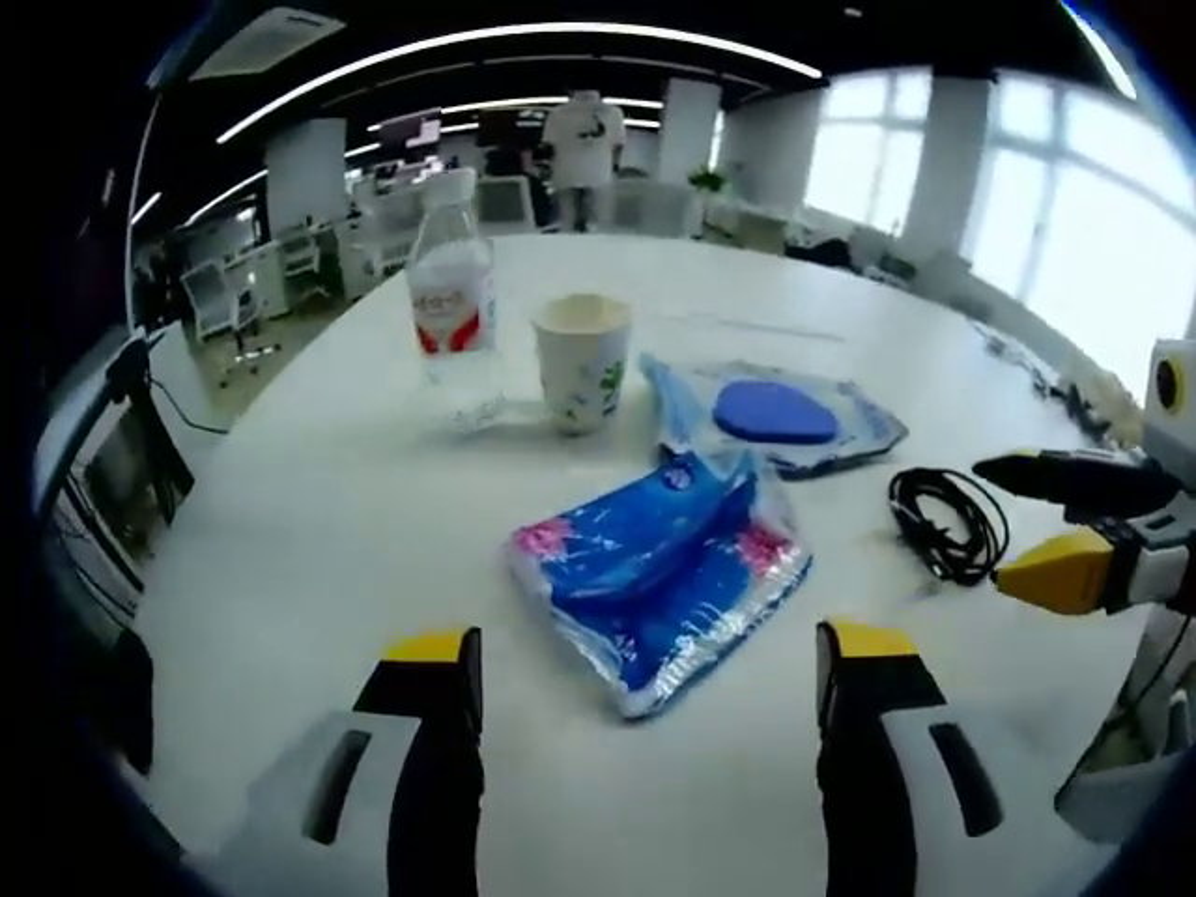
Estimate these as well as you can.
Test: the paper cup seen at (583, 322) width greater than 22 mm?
Yes
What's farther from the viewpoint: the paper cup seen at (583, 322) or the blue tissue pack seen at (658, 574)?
paper cup
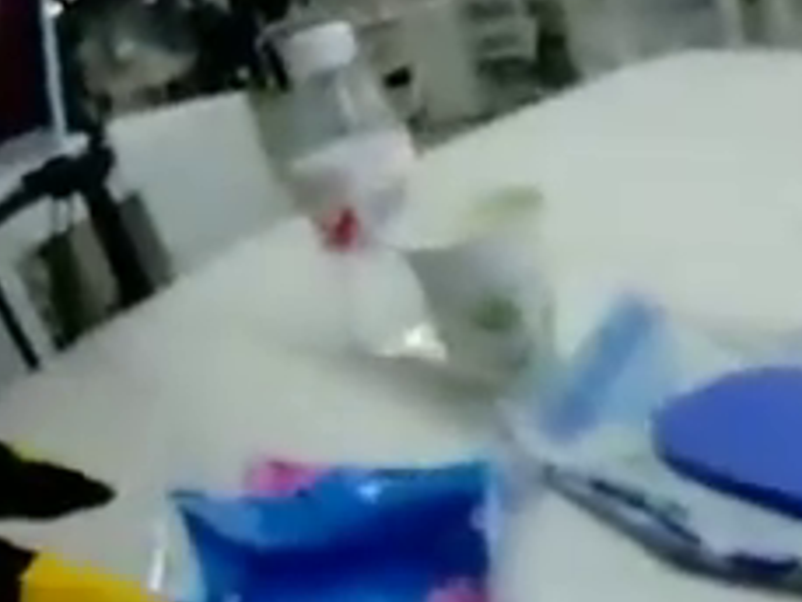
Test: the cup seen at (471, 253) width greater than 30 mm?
Yes
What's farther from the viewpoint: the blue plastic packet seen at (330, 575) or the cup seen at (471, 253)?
cup
